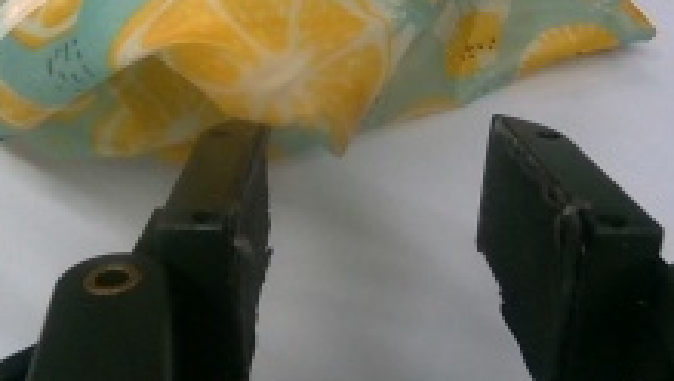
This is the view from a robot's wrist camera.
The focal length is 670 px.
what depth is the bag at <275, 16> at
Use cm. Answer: Approximately 12.8 centimetres
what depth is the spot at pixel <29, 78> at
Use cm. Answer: Approximately 13.9 centimetres
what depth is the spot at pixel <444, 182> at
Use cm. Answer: Approximately 21.9 centimetres
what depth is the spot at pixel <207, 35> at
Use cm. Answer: Approximately 12.6 centimetres
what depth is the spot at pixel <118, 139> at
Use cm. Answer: Approximately 17.8 centimetres
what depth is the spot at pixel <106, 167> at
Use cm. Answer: Approximately 21.5 centimetres
